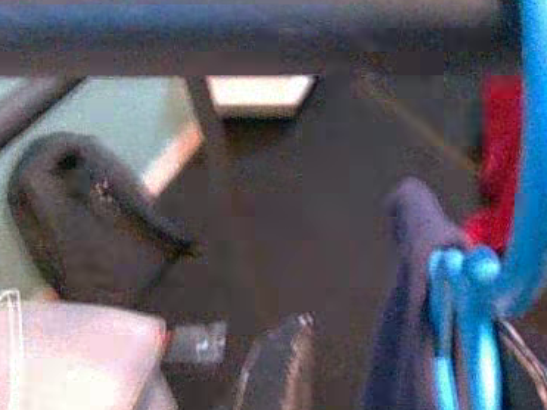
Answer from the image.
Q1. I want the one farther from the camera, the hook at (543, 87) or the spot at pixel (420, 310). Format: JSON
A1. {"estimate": "spot at pixel (420, 310)"}

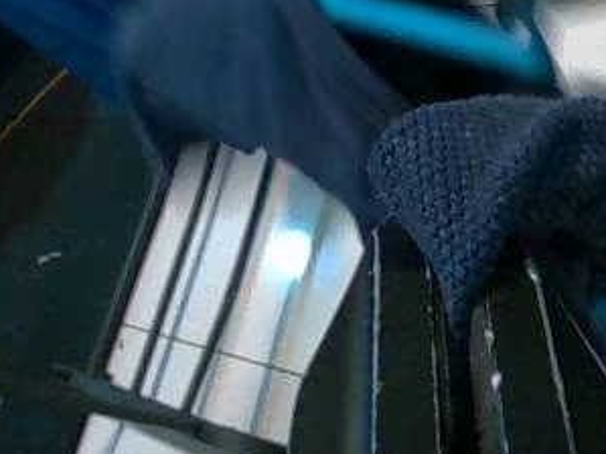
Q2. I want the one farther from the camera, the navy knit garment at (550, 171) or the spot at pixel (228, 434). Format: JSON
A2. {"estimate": "spot at pixel (228, 434)"}

